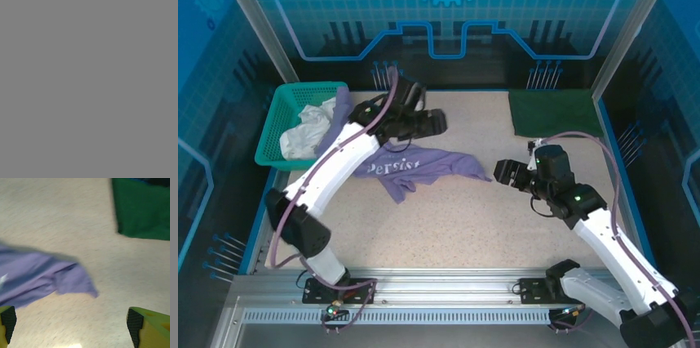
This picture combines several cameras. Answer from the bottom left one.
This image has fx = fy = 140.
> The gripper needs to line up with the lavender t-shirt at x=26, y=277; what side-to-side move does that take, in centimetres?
left: 10.0
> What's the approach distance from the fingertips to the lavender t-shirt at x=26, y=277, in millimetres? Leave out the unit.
195
